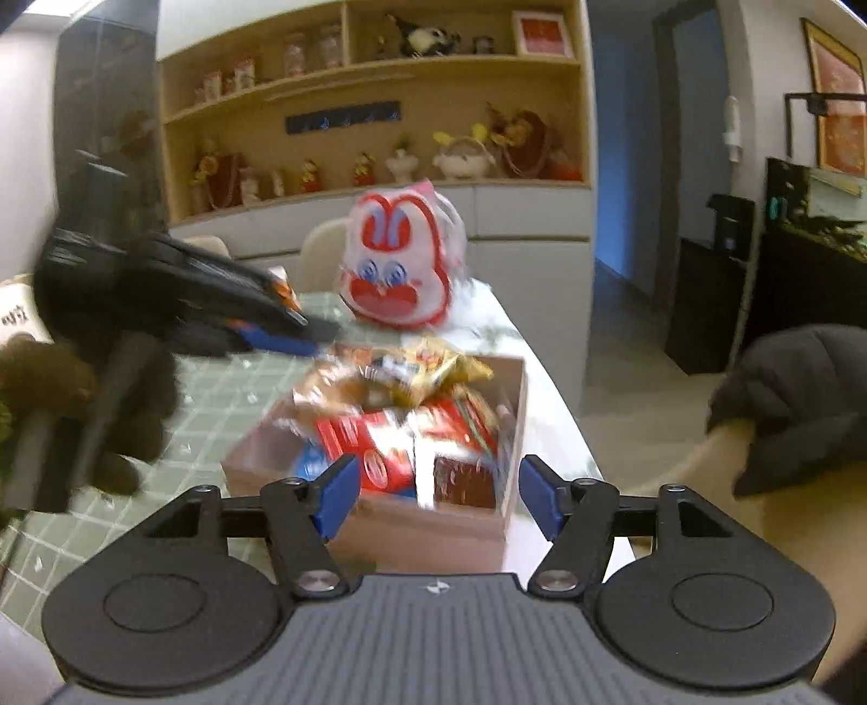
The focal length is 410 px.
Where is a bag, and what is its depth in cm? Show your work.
Pixel: (401, 270)
Edges: (393, 326), (417, 183)
Apparent size = sqrt((417 - 393)^2 + (326 - 183)^2) = 145 px
Real size: about 21.2 cm
Depth = focal length * real size / apparent size = 410 * 21.2 / 145 = 59.9 cm
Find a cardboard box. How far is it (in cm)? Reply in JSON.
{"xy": [386, 530], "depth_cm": 22.6}
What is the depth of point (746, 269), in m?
1.596
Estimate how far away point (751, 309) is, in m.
1.652
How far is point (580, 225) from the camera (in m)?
1.303
